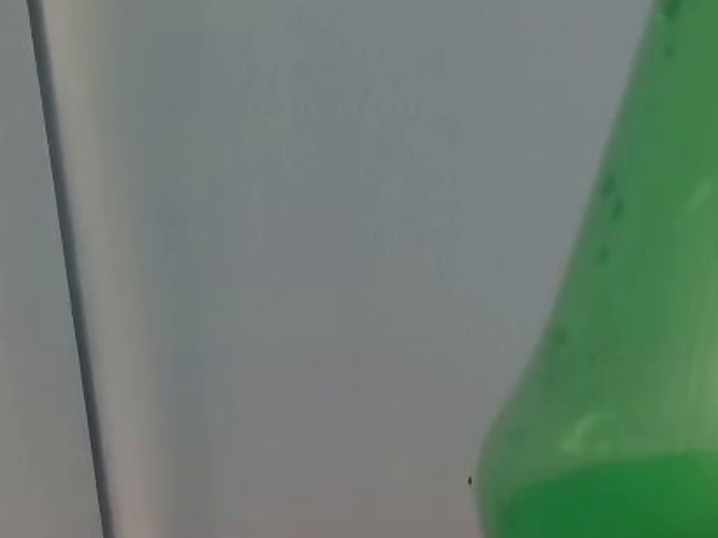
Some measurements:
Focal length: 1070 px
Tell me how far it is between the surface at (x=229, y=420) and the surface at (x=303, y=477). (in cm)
About 2.8 cm

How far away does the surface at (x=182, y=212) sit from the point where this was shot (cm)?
About 23.8 cm

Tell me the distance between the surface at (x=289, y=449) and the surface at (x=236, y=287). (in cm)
About 4.6 cm

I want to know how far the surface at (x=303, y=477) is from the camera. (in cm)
About 26.9 cm

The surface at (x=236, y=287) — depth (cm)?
About 24.9 cm

